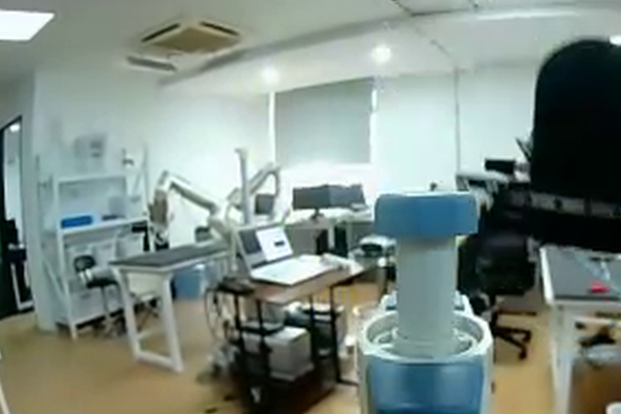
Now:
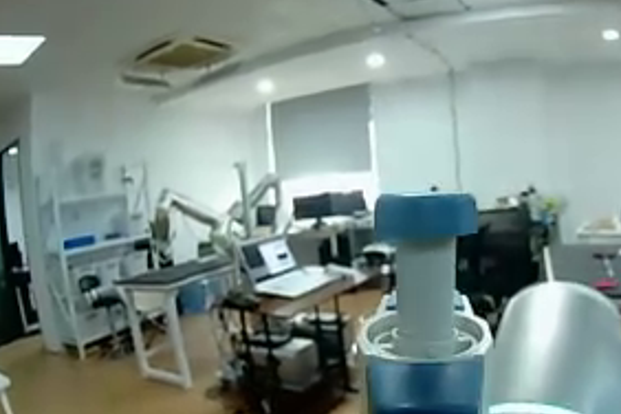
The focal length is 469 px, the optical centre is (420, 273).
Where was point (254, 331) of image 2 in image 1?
[247, 318]
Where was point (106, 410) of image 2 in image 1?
[95, 391]
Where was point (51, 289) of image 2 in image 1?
[46, 268]
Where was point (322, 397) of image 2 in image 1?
[313, 387]
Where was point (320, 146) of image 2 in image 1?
[322, 137]
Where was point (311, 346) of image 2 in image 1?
[304, 336]
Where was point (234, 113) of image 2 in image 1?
[238, 100]
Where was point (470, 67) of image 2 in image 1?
[476, 65]
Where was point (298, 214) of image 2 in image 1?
[296, 204]
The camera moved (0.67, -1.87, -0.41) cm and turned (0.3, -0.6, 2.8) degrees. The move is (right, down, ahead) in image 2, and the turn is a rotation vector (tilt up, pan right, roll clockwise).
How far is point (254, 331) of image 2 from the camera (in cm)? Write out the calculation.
In image 1: (247, 318)
Lens distortion: too large to triangulate
Depth by eye ≈ 275.1 cm
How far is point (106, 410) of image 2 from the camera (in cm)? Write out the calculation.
In image 1: (95, 391)
Lens distortion: too large to triangulate
Depth by eye ≈ 248.2 cm
